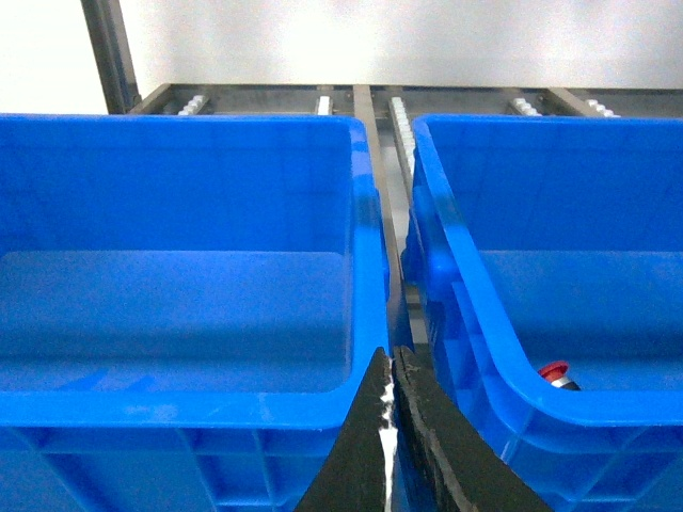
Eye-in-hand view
**Question:** Say how far the red button at (x=555, y=373) is from the surface at (x=288, y=109). Roughly is fine.
**Answer:** Around 88 cm.

**Question:** Say how far the surface at (x=538, y=322) is from the surface at (x=33, y=191). Roughly is fine.
**Answer:** Around 54 cm.

**Question:** Say how far the surface at (x=540, y=275) is from the surface at (x=100, y=436). Roughly is fine.
**Answer:** Around 44 cm.

**Question:** Say how far the surface at (x=492, y=302) is from the surface at (x=444, y=101). Roughly is fine.
**Answer:** Around 91 cm.

